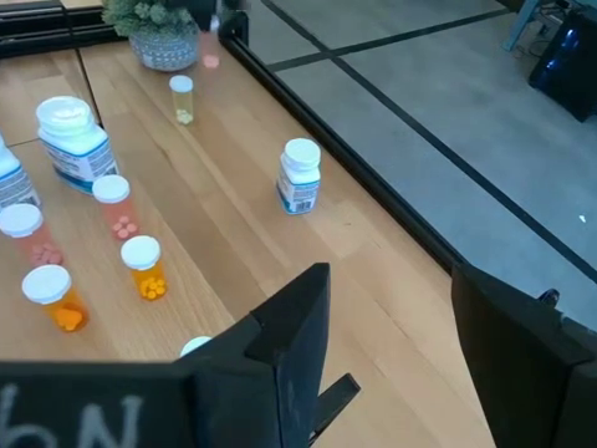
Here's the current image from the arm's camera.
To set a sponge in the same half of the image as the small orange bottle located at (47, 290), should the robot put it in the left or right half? Left.
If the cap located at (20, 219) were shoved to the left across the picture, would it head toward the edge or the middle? The edge.
